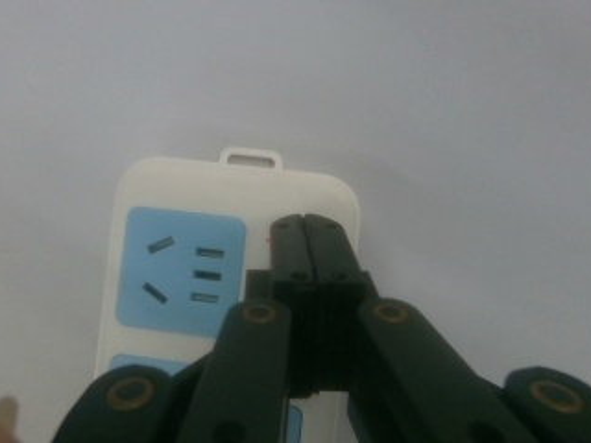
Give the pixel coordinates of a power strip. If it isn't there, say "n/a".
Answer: [181, 268]
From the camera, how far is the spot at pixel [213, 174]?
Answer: Roughly 0.114 meters.
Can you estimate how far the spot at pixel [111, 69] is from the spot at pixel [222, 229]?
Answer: approx 0.079 meters
